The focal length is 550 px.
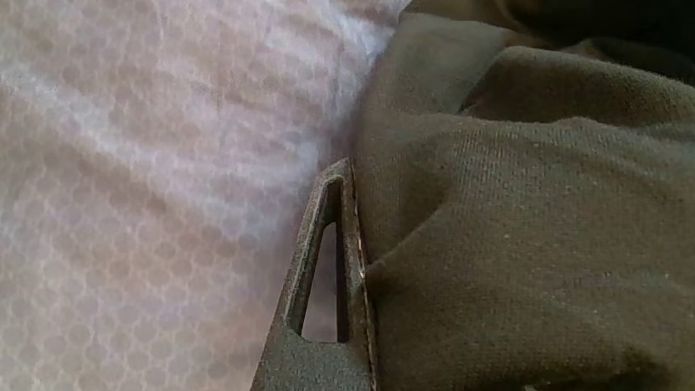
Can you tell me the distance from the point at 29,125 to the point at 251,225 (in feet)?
0.265

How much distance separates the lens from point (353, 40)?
0.784 feet

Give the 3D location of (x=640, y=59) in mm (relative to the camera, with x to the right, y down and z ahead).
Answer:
(104, -49, 200)

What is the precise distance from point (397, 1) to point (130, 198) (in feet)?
0.514

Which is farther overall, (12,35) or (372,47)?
(372,47)

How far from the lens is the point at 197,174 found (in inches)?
7.37

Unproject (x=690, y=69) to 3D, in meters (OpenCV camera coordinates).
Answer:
(0.118, -0.044, 0.193)

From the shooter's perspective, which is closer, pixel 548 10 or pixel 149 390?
pixel 149 390

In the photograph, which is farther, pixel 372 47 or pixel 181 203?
pixel 372 47

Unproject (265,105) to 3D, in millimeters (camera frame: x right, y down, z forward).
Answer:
(-32, -35, 208)

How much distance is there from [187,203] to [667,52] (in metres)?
0.177

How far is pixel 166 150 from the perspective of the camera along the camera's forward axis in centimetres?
18.4

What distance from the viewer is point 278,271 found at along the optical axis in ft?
0.633

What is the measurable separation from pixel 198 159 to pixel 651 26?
17.0cm

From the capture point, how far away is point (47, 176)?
6.67 inches

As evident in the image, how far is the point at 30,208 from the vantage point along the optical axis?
166 millimetres

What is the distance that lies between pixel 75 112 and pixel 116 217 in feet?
0.128

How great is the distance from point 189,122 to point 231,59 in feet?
0.104

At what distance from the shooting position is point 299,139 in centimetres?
21.3

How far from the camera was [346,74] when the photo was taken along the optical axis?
232mm

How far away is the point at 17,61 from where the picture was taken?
7.07 inches
